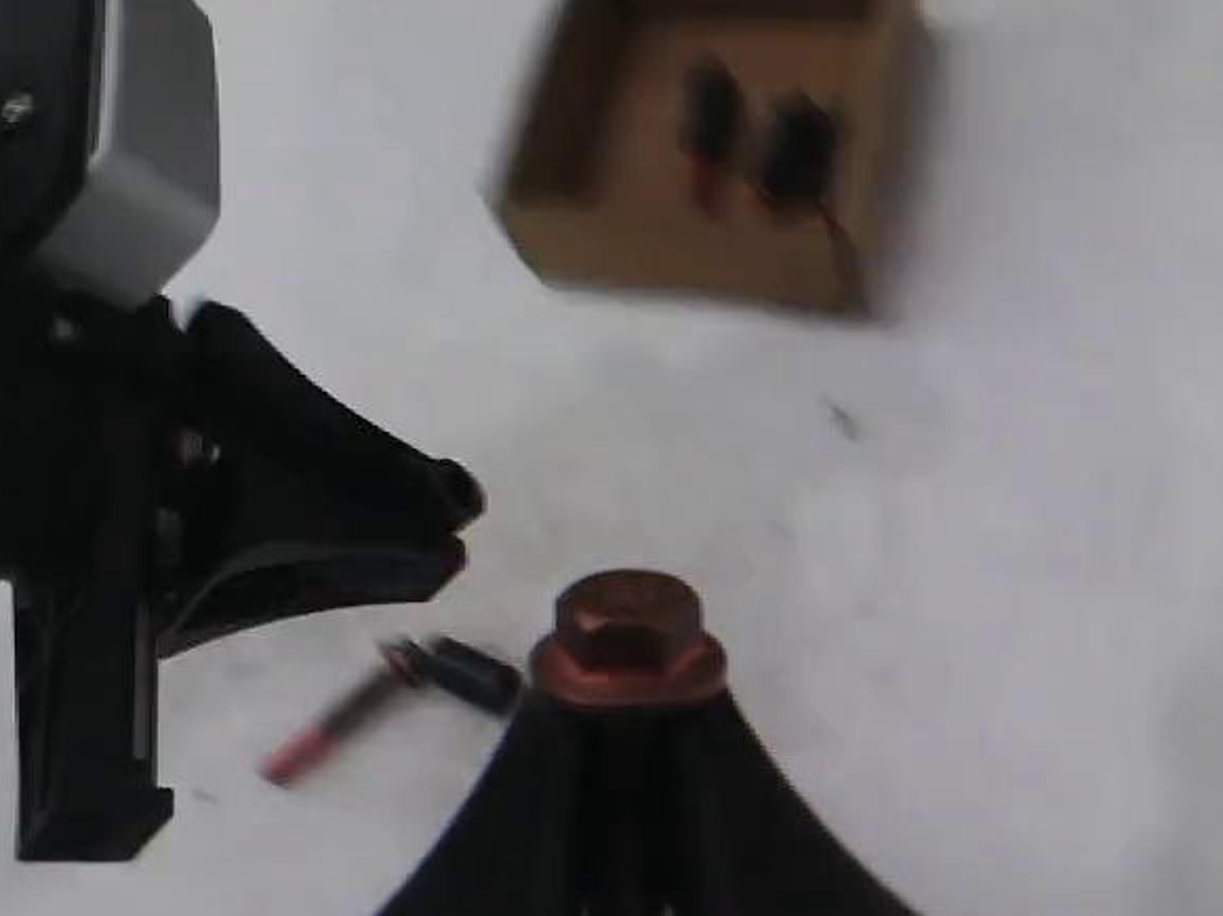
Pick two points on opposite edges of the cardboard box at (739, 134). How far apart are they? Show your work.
True size ≈ 14.8 cm
Edge pixels: (519, 109), (904, 153)
Size in the image = √((904 − 519)² + (153 − 109)²) = 388 px
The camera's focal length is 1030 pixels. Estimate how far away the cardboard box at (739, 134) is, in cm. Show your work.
Distance from the camera = focal length × true size / size in the image = 1030 × 14.8 / 388 = 39.3 cm
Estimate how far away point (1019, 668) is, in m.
0.308
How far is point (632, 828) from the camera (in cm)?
10.1
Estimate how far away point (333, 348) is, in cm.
41.6
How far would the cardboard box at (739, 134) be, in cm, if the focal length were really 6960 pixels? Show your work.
Distance from the camera = focal length × true size / size in the image = 6960 × 14.8 / 388 = 265.5 cm
